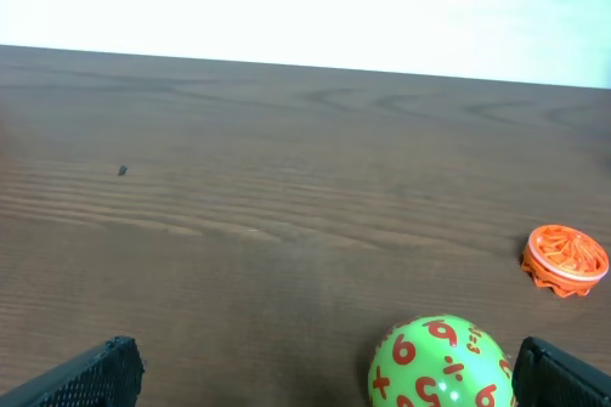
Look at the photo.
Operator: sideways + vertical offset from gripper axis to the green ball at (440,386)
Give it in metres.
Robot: right 0.048 metres and down 0.056 metres
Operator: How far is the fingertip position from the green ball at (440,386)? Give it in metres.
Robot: about 0.083 metres
